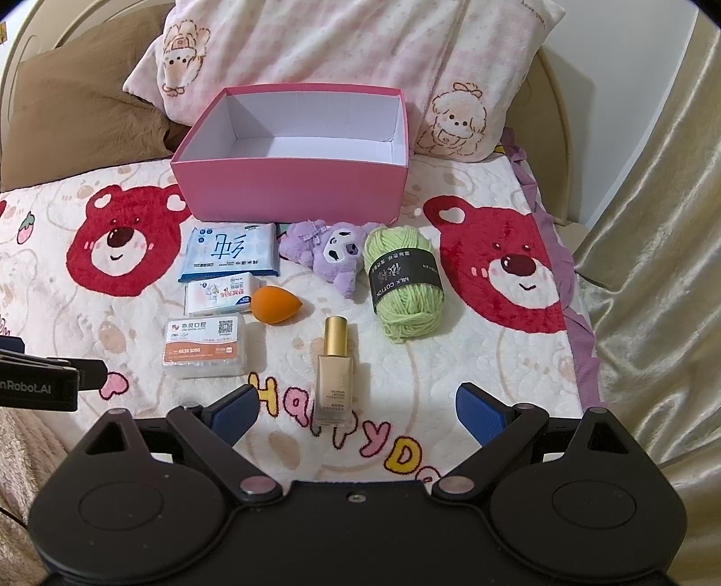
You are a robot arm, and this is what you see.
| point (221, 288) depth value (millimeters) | 353 |
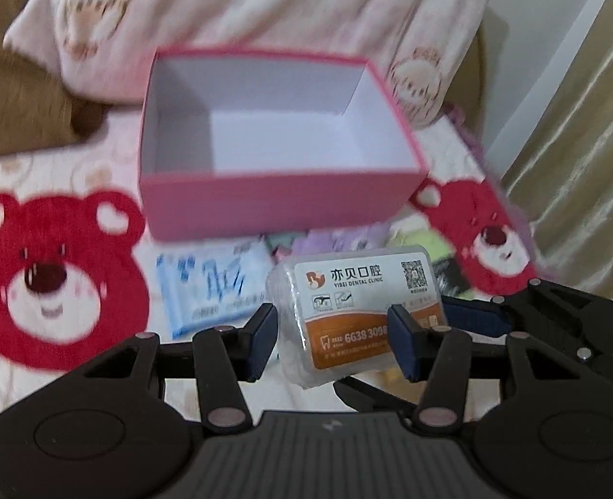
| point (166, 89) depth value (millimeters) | 413 |
